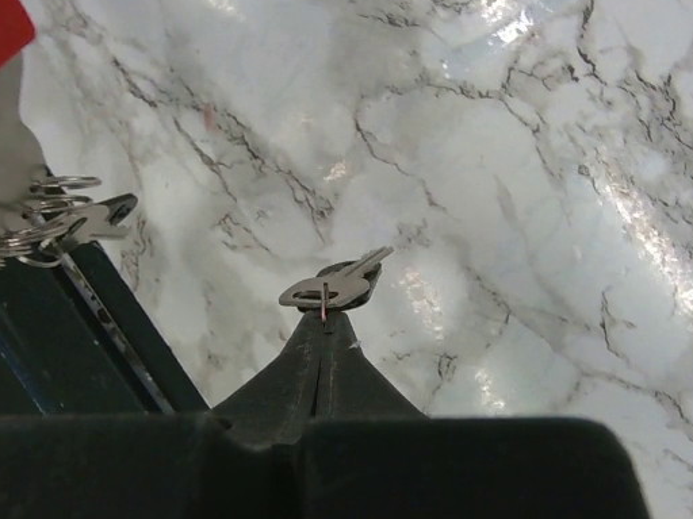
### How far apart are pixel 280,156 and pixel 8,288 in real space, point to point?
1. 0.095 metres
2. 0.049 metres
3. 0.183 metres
3.

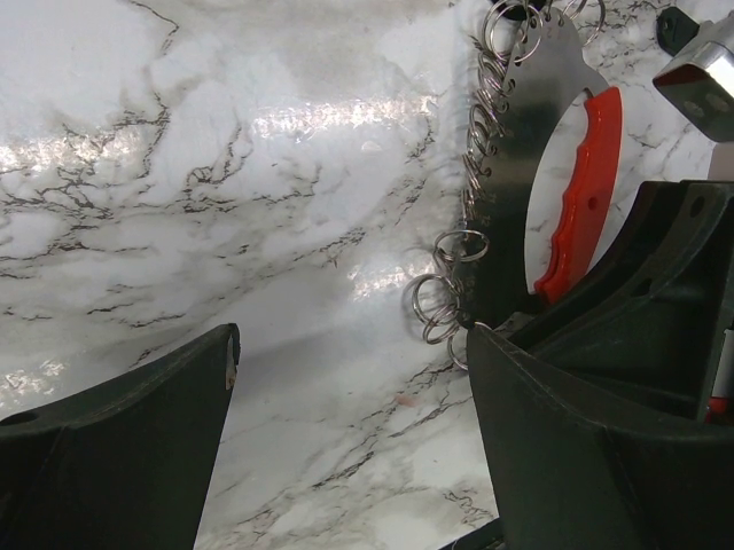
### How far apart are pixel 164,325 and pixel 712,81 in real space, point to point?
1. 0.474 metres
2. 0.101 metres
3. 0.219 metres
3.

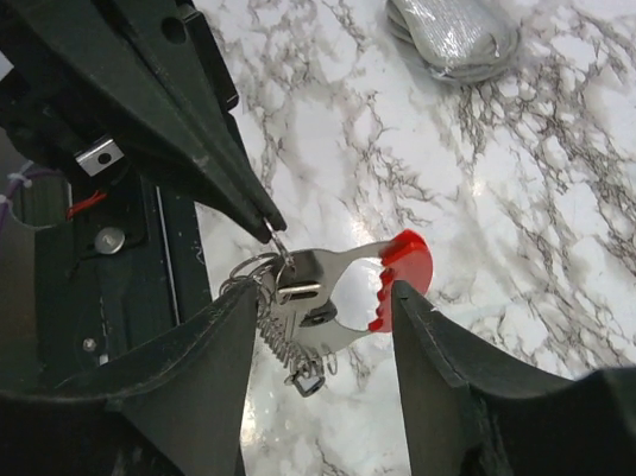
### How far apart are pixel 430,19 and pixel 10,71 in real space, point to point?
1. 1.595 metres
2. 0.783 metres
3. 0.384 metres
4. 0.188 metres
3.

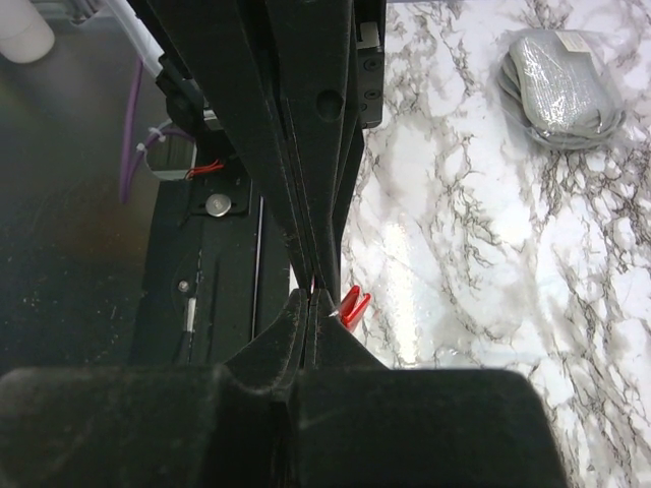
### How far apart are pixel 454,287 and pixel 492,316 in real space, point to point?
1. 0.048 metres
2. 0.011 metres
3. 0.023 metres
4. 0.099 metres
1.

